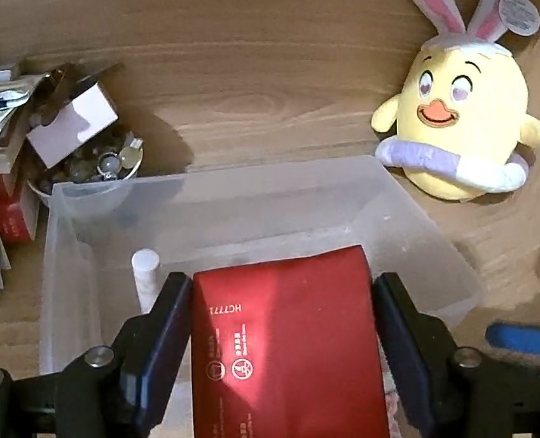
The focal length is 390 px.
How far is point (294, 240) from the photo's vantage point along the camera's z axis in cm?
34.8

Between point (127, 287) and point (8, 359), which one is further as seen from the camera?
point (127, 287)

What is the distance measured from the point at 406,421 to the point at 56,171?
32.2 cm

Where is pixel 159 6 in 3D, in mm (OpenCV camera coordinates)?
(-100, -187, 301)

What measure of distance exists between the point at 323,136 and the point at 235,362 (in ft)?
1.293

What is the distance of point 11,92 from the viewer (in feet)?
0.697

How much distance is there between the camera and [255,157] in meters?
0.448

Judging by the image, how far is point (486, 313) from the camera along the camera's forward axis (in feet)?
0.988

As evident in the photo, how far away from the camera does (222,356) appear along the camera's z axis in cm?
10.4

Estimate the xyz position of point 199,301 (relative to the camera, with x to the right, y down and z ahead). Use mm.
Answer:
(-22, 25, 117)

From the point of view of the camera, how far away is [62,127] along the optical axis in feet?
0.884

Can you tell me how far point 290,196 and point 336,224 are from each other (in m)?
0.066

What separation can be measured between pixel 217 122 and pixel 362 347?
0.342m

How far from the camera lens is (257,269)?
4.70 inches

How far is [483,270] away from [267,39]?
12.37 inches

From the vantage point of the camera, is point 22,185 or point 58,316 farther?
point 22,185

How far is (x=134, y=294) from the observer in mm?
283

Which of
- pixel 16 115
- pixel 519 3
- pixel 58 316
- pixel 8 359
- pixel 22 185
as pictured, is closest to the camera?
pixel 58 316

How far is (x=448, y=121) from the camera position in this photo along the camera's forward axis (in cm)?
34.9

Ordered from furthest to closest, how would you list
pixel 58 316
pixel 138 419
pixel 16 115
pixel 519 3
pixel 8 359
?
pixel 519 3 → pixel 16 115 → pixel 8 359 → pixel 58 316 → pixel 138 419

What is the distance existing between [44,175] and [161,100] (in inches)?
5.48

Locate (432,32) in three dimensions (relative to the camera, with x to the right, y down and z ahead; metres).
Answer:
(0.199, -0.226, 0.409)

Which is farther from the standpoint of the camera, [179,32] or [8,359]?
[179,32]
